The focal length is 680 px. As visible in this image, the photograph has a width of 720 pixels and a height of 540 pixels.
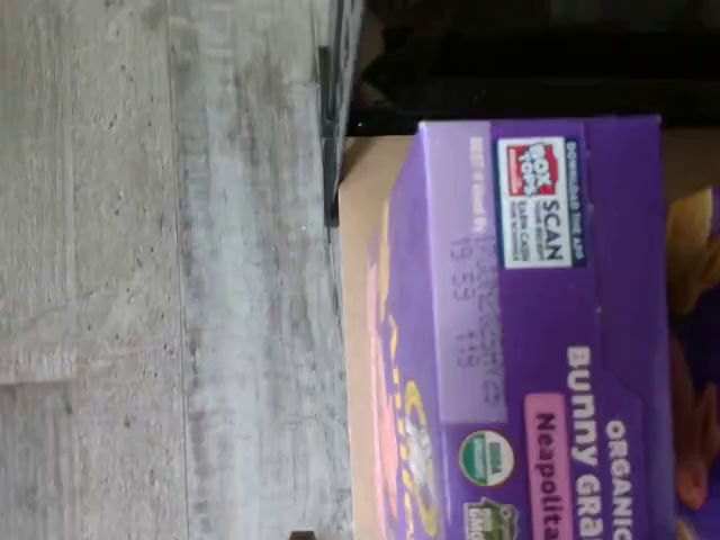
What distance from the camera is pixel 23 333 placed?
37.6 cm

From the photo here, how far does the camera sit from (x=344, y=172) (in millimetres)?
329

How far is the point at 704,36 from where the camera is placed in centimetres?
28.2

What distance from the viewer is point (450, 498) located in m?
0.12

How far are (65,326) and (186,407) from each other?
3.15 inches

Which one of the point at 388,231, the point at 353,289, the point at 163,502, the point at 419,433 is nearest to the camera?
the point at 419,433

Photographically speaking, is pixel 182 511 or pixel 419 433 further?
pixel 182 511

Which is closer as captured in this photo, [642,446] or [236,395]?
[642,446]

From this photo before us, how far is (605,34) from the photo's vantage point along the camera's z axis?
0.28 metres

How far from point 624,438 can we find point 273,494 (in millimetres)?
292

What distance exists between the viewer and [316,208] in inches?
15.81

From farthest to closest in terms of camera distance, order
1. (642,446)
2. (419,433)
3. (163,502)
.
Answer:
(163,502) → (419,433) → (642,446)

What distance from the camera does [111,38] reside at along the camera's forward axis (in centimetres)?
39.7

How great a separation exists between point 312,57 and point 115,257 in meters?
0.17

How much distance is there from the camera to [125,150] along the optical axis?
0.39 metres

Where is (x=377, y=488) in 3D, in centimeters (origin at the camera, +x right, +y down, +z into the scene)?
(0.3, 9.0, 29.6)

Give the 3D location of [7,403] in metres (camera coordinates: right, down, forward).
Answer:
(-0.197, 0.066, 0.372)

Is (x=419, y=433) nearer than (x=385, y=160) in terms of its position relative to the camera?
Yes

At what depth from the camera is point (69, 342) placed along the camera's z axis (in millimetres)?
378

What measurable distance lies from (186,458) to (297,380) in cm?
7.4

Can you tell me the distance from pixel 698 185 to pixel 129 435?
32.6 centimetres

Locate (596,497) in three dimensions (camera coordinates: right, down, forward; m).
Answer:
(0.041, 0.038, 0.122)
